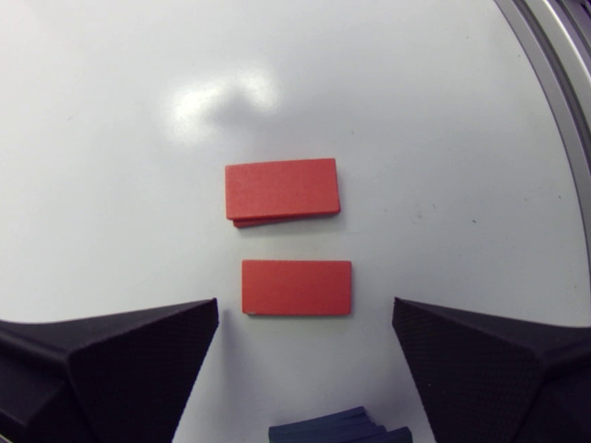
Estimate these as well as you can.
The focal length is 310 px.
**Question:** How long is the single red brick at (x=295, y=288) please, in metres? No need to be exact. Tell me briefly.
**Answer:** The estimated length of the single red brick at (x=295, y=288) is 0.04 m.

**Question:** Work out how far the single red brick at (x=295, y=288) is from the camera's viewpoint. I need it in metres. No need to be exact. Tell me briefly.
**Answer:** Looking through the camera, the single red brick at (x=295, y=288) is about 0.12 m away.

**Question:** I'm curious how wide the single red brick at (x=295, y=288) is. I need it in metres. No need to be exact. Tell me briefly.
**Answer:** To grasp the single red brick at (x=295, y=288), the gripper must open about 0.02 m.

